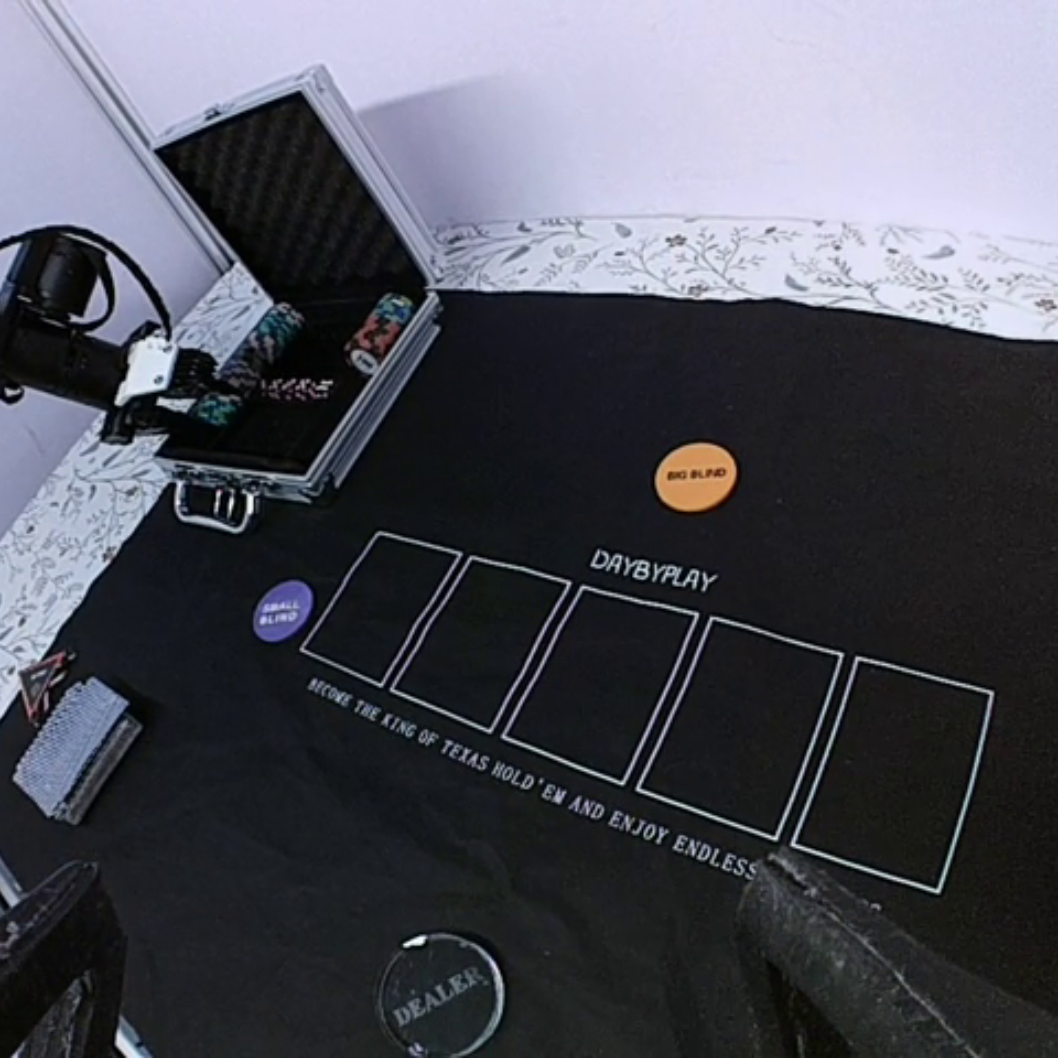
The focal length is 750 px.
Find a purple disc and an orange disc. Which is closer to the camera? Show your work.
Purple disc: at (287, 607), depth ≈ 49.1 cm
Orange disc: at (697, 474), depth ≈ 41.1 cm
Compare the depths: 41.1 < 49.1
Answer: orange disc
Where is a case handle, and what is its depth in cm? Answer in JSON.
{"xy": [232, 505], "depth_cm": 58.1}
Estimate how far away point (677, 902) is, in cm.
28.0
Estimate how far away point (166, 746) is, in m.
0.46
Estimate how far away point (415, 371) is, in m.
0.59
